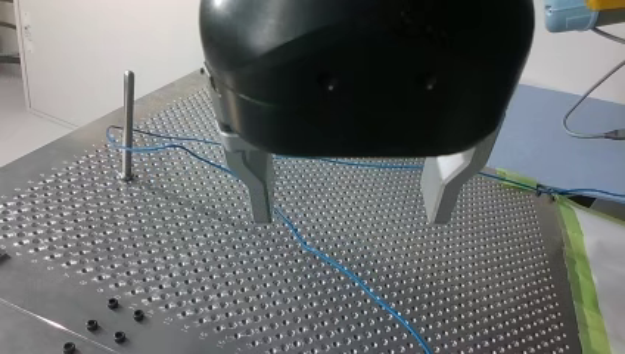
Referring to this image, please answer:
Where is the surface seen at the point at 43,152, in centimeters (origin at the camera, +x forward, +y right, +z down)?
(63.0, -38.4, -5.4)

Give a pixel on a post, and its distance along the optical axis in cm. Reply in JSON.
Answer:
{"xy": [128, 126], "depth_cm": 58.7}

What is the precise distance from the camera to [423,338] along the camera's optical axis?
52.5cm

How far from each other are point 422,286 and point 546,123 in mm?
796

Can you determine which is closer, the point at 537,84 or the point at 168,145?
the point at 168,145

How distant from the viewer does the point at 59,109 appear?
183.0 cm

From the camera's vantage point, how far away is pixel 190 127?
0.79m

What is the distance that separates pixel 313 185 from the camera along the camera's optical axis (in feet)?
2.43

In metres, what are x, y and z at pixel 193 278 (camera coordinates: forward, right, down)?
(0.516, -0.142, 0.100)

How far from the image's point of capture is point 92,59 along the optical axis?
1671 millimetres

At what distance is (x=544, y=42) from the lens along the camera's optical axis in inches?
55.18

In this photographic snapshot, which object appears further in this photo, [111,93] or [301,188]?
[111,93]

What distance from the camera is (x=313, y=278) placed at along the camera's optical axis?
1.853 ft

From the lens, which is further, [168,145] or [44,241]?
[168,145]

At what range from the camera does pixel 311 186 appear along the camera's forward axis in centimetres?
73.7

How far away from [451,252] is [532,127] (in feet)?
2.11

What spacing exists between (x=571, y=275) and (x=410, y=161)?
13.63 inches

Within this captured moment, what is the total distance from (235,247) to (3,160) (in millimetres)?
1443
